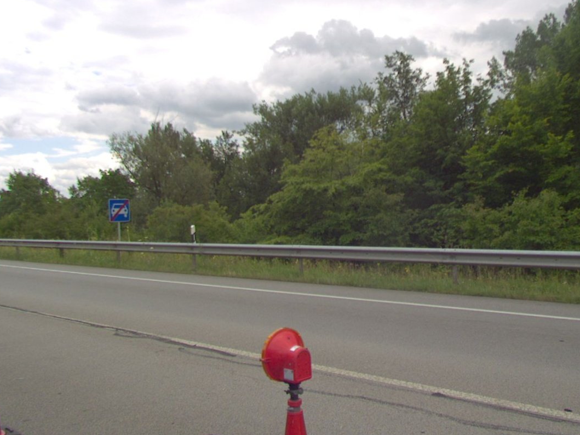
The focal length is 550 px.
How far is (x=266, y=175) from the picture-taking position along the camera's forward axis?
6293 centimetres

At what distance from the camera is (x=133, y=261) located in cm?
1773

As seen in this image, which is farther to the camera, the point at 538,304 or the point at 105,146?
the point at 105,146

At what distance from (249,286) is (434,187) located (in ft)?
28.6

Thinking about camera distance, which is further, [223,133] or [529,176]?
[223,133]

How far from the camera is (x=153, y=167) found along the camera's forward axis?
4800 centimetres

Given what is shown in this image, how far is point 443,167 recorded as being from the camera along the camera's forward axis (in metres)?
20.2

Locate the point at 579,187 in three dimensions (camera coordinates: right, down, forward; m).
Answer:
(8.08, -0.82, 14.73)

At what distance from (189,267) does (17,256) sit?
998 centimetres

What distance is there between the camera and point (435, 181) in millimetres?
18857

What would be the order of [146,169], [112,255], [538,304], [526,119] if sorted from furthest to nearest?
[146,169] → [112,255] → [526,119] → [538,304]

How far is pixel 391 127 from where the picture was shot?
22419 mm

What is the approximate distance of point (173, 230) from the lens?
22.5 meters

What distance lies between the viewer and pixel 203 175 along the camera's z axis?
168 ft

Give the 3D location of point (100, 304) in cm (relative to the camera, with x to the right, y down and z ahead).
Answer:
(-341, 153, 1016)

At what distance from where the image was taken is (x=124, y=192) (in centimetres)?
4861

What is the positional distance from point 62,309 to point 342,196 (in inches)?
396

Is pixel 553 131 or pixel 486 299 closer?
pixel 486 299

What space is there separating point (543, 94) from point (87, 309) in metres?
12.9

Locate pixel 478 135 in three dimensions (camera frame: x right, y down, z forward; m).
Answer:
(6.08, -2.56, 17.16)

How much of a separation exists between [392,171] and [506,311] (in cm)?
1365

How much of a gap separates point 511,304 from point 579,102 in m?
9.28

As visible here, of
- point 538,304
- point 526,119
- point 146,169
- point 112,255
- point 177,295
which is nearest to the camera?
point 538,304
